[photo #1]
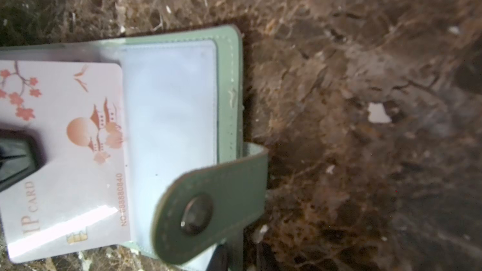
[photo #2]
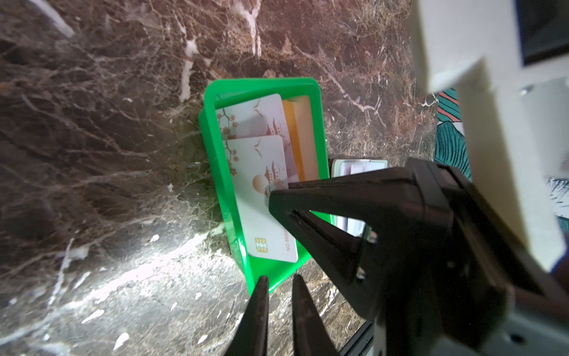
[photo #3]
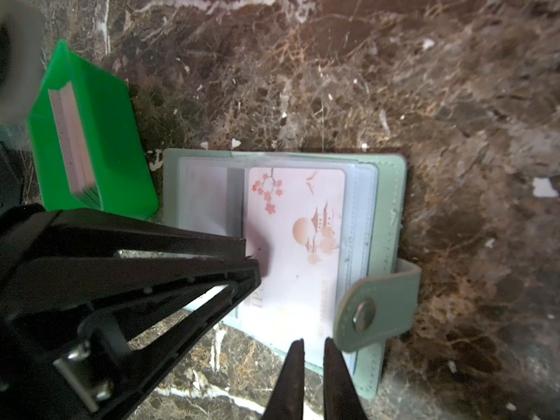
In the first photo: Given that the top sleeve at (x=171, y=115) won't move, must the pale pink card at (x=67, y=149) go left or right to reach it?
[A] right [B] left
[A]
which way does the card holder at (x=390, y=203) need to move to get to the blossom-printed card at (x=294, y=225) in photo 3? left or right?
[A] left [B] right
[A]
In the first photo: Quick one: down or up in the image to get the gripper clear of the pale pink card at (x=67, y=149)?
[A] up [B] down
[B]
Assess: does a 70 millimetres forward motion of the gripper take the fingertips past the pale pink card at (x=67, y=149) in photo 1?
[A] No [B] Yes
[B]
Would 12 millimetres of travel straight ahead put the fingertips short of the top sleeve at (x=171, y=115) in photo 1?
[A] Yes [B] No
[A]
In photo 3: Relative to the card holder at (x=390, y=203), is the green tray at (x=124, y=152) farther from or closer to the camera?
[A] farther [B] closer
[A]
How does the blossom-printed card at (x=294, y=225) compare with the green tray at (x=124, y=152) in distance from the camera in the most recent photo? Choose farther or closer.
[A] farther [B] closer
[B]
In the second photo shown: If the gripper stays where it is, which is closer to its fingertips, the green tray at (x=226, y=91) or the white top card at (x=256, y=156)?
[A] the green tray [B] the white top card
[B]
